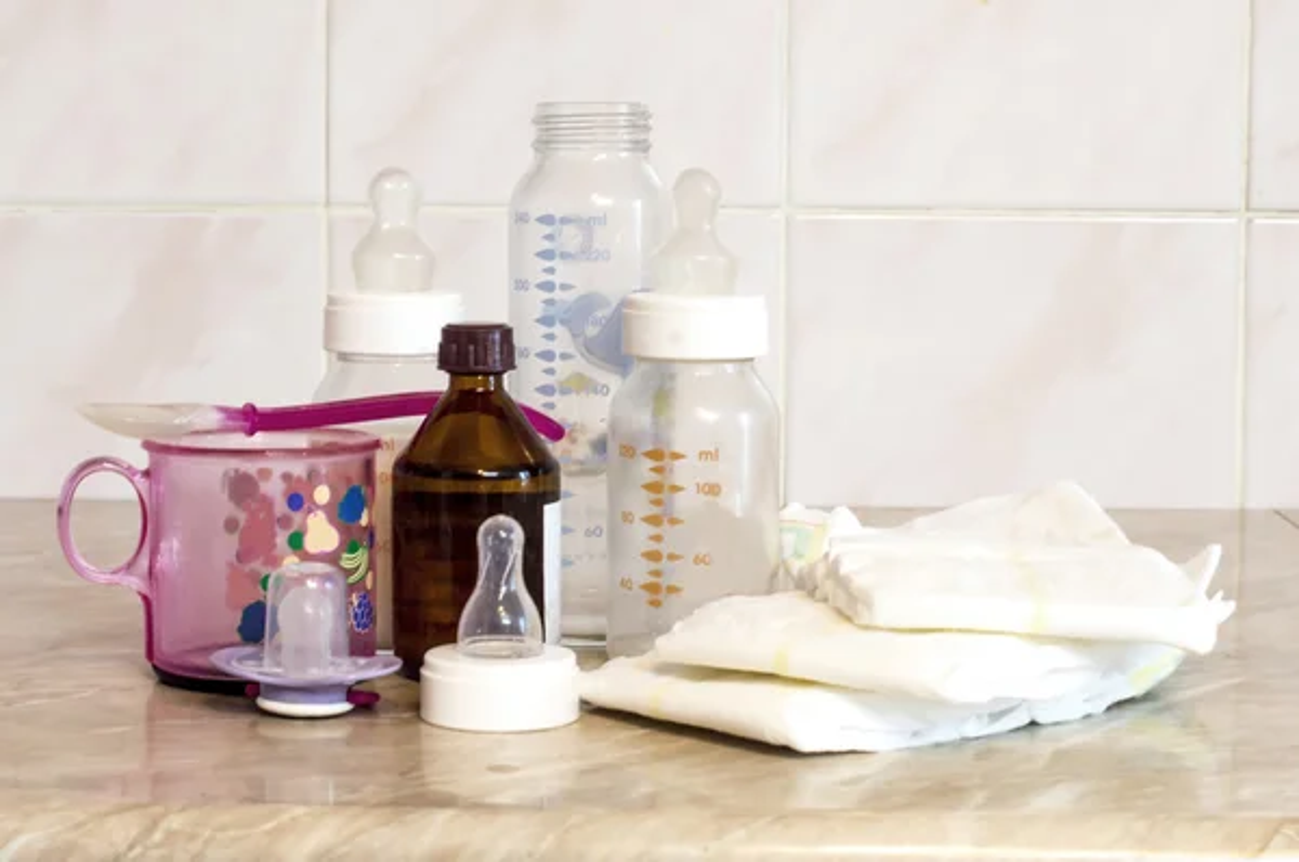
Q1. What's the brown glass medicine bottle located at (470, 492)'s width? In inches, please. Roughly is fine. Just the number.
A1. 2

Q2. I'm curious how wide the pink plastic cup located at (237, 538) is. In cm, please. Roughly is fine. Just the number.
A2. 8

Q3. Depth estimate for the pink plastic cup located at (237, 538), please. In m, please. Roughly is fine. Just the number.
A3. 0.92

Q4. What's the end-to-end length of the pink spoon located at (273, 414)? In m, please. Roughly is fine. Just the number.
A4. 0.14

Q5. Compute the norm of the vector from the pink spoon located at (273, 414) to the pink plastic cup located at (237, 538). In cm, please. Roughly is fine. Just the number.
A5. 4

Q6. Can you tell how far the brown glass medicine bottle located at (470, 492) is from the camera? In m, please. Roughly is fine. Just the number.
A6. 0.91

